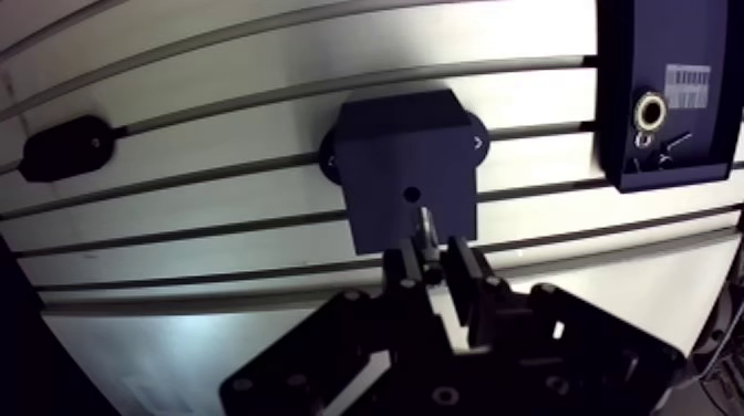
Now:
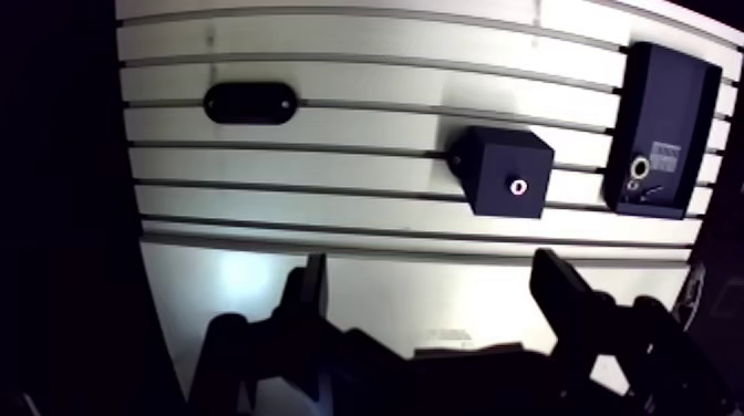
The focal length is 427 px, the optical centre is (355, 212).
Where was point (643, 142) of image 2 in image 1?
[649, 70]
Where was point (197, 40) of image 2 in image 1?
[1, 92]
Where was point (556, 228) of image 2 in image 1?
[532, 223]
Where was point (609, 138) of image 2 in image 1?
[592, 73]
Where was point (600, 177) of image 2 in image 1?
[589, 136]
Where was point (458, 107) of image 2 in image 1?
[320, 81]
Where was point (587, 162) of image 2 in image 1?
[562, 116]
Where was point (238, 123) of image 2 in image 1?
[61, 178]
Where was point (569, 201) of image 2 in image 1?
[545, 183]
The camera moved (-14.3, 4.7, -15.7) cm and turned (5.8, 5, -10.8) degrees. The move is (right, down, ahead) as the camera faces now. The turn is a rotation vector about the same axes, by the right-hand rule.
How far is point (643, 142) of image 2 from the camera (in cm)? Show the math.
In image 1: (649, 70)
Lens distortion: too large to triangulate
Depth by eye: about 42.7 cm
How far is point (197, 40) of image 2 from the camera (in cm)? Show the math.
In image 1: (1, 92)
Lens distortion: too large to triangulate
Depth by eye: about 41.1 cm
